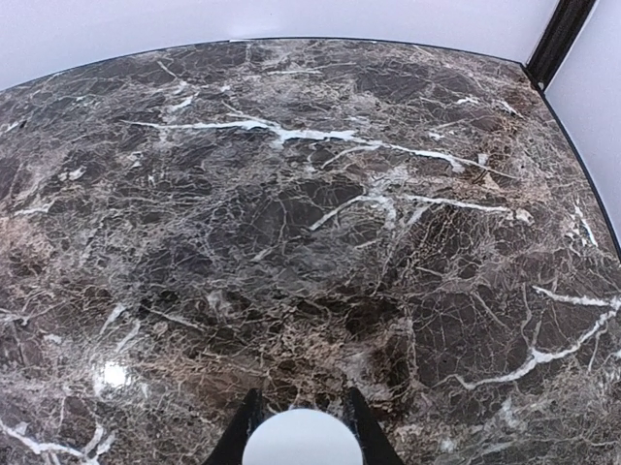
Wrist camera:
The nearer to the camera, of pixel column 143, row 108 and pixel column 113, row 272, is pixel column 113, row 272.
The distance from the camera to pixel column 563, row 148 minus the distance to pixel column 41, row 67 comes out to -6.5 cm.
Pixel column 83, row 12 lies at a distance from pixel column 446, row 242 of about 43.2 cm.
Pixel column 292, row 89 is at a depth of 26.3 cm.
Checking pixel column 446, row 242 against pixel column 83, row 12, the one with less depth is pixel column 446, row 242.
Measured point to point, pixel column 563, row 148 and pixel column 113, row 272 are 39.2 cm apart.
